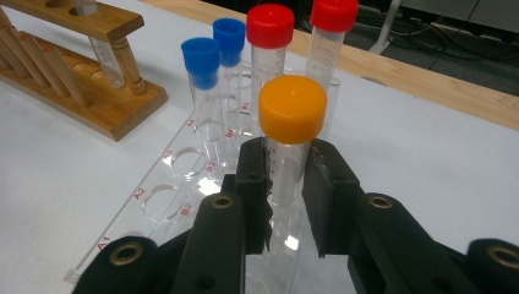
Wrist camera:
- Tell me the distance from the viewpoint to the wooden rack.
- 0.228 meters, roughly.
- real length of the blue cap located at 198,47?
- 0.022 meters, roughly.
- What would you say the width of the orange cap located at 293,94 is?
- About 0.016 meters, judging by the image.
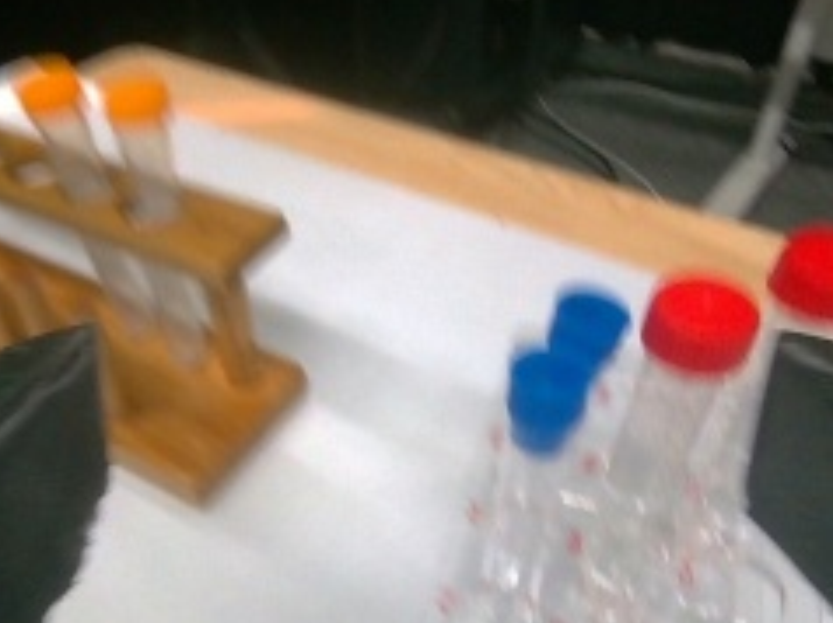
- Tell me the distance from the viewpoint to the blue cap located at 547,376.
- 0.151 meters, roughly.
